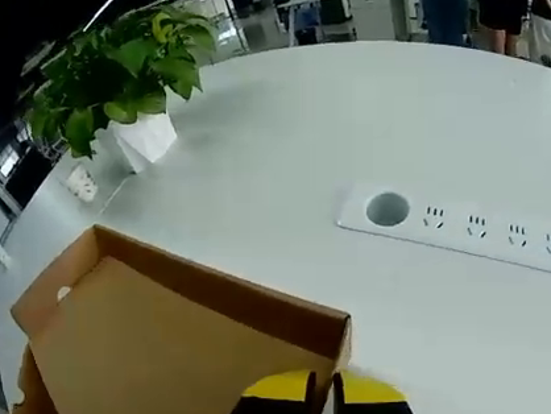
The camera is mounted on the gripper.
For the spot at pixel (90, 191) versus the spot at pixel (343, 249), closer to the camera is the spot at pixel (343, 249).
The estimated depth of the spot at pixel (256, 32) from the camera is 459 cm.
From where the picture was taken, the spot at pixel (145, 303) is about 20 cm away.
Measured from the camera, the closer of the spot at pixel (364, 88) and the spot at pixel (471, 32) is the spot at pixel (364, 88).
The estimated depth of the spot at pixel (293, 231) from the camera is 27 cm.
